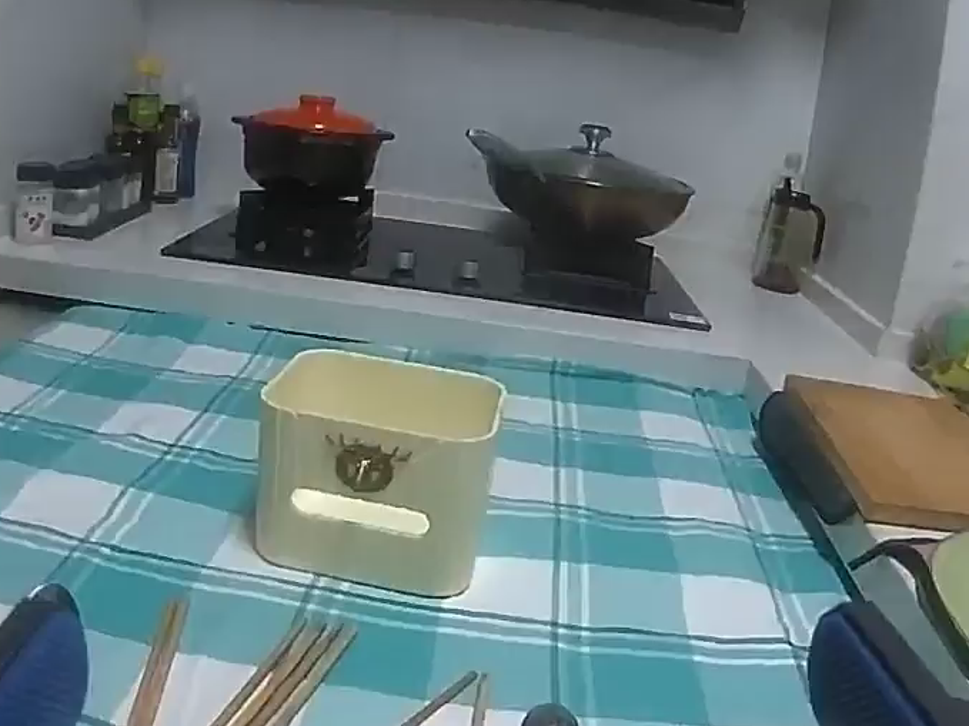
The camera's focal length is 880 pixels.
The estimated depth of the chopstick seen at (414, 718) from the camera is 475 millimetres.
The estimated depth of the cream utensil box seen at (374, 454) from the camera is 566 millimetres.
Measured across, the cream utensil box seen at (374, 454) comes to 155 millimetres.
